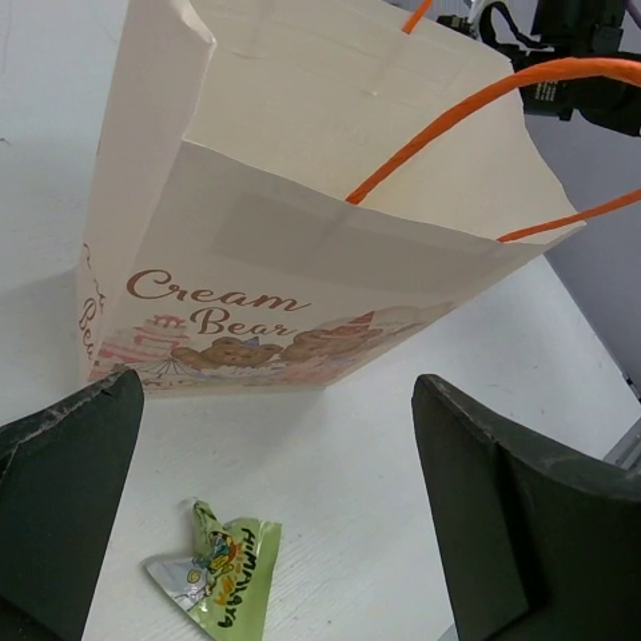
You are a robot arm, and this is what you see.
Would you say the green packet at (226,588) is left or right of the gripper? Left.
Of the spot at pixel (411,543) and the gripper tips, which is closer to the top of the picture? The gripper tips.
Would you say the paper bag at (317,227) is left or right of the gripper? Right.
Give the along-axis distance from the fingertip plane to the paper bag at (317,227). Approx. 7.4 cm.
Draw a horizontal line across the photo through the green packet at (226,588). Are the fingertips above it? Yes.
